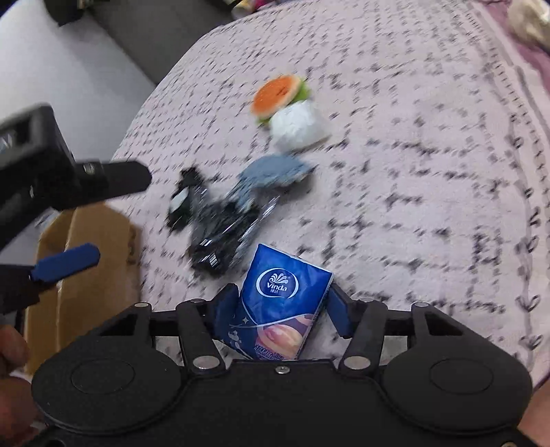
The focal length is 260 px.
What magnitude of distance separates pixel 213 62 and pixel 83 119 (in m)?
1.14

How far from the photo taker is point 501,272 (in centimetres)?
11.5

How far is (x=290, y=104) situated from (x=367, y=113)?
73 mm

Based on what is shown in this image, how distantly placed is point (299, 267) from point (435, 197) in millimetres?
103

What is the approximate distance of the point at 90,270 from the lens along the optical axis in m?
0.19

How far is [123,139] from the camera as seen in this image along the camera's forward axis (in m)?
0.43

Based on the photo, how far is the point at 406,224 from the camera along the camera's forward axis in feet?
0.50

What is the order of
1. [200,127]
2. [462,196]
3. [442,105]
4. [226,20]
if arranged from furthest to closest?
[226,20] > [200,127] > [442,105] > [462,196]

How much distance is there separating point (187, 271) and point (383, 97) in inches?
9.30

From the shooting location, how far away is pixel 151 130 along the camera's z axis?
393 millimetres

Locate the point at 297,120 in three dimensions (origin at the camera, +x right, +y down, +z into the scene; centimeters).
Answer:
(1.2, -8.5, 19.3)

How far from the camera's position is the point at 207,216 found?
0.20 meters

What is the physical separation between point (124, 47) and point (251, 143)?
162.0 centimetres

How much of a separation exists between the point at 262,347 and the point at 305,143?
0.15m

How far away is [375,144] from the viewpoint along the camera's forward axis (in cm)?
18.1

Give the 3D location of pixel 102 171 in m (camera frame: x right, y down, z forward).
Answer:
(-0.068, -0.021, 0.079)

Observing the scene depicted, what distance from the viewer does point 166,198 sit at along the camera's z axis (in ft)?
0.94

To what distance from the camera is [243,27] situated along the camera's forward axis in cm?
45.5

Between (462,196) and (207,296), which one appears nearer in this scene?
(462,196)

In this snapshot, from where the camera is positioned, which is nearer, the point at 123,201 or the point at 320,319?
the point at 320,319

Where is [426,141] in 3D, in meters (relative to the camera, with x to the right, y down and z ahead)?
(0.108, -0.065, 0.164)

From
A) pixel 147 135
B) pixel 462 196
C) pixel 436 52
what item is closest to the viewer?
pixel 462 196

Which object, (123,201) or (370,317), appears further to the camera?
(123,201)
